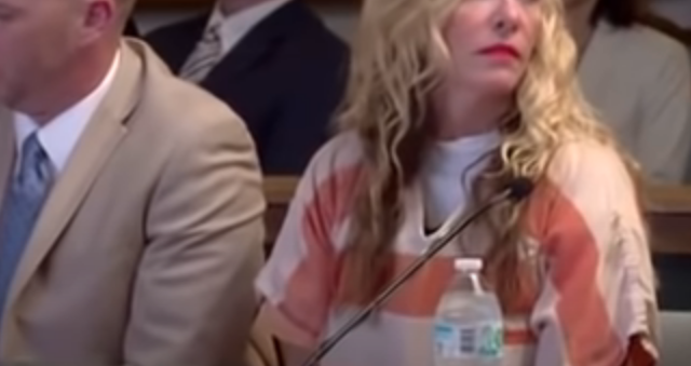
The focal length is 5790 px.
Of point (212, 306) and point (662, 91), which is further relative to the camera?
point (662, 91)

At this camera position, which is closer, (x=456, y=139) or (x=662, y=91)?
(x=456, y=139)

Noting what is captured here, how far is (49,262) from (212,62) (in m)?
3.24

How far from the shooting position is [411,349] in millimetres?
7170

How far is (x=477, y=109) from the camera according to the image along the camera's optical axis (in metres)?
7.41

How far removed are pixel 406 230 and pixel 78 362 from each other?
570 mm

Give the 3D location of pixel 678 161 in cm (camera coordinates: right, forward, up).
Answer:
(69, 1193, 4)

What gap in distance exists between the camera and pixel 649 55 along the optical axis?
39.5ft

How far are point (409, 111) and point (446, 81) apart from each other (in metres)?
0.06

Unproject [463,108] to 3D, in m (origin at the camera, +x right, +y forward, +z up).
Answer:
(0.15, 7.42, 0.10)

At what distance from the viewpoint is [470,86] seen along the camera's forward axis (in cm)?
736

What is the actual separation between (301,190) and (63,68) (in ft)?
1.36

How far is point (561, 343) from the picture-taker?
23.0ft

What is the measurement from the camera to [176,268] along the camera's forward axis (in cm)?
756

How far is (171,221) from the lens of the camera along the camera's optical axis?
7.58 metres

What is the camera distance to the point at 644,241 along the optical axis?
7.31 meters

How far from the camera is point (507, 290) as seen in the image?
7.12 m

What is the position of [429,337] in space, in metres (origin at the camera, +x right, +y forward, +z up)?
(0.10, 7.13, -0.19)

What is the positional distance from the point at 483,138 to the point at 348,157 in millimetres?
214

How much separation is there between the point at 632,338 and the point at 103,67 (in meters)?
1.05
